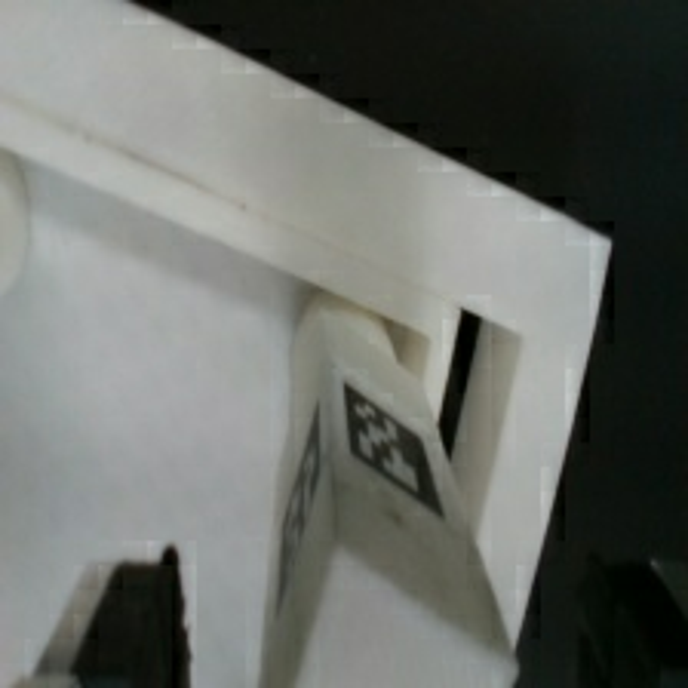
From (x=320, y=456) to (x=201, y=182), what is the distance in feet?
0.195

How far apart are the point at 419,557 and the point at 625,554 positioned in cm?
14.7

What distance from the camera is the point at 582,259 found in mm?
136

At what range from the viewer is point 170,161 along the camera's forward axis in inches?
4.88

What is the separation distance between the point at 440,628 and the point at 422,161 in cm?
7.6

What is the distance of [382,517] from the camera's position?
0.263ft

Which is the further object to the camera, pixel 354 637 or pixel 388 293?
pixel 388 293

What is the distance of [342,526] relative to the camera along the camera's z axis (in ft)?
0.238

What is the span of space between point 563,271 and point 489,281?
2.1 cm

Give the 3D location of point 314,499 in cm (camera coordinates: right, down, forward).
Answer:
(-0.6, 1.6, 8.7)

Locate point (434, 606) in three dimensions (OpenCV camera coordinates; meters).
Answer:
(0.013, 0.023, 0.073)

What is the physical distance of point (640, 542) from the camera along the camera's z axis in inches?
7.37

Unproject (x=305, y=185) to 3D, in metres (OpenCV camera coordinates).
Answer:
(-0.011, -0.023, 0.127)

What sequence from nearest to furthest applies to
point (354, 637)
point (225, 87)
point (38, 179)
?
point (354, 637) < point (225, 87) < point (38, 179)

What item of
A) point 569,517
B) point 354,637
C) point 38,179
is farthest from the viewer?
point 569,517

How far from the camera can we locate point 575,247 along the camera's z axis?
0.135 m

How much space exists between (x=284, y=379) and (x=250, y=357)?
1.2cm

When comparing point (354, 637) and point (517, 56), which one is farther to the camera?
point (517, 56)

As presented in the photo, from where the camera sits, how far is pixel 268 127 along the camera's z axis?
0.124 metres

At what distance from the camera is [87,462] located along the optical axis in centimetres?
16.4

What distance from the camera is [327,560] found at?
71mm

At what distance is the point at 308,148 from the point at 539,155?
81mm

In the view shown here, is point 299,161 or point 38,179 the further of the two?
point 38,179
